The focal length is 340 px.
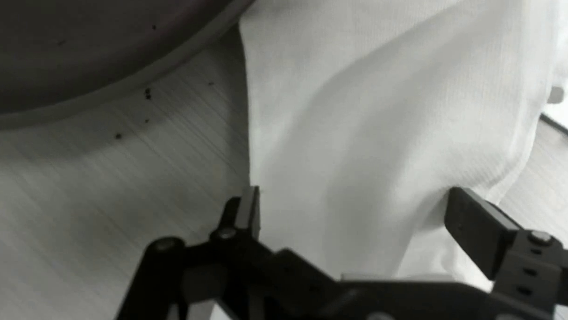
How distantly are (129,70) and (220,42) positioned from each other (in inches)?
1.98

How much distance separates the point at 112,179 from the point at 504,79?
205 mm

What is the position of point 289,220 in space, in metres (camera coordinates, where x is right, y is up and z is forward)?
(0.003, -0.032, 0.182)

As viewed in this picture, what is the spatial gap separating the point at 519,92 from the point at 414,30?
0.057m

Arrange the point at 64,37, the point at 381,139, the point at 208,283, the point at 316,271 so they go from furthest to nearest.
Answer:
1. the point at 64,37
2. the point at 381,139
3. the point at 208,283
4. the point at 316,271

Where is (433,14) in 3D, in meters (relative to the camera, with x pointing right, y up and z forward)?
(0.074, 0.072, 0.169)

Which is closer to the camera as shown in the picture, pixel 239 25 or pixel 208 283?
pixel 208 283

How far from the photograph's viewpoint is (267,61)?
186mm

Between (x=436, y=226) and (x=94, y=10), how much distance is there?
21.2cm

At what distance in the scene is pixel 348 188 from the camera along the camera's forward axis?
0.570 feet

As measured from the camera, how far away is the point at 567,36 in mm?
173

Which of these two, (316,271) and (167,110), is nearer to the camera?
(316,271)

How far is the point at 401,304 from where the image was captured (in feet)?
0.288

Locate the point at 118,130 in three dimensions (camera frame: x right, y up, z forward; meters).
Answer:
(-0.092, 0.016, 0.193)

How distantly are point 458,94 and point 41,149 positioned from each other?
0.220 meters

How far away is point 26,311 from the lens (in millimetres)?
195

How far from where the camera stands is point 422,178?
159 mm

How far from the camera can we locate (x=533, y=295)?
0.084 m

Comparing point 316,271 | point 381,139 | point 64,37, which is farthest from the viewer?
point 64,37

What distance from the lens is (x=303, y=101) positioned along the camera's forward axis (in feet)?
0.601

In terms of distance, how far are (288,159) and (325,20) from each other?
3.00 inches

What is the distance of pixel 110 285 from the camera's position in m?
0.194

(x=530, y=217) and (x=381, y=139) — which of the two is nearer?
(x=381, y=139)
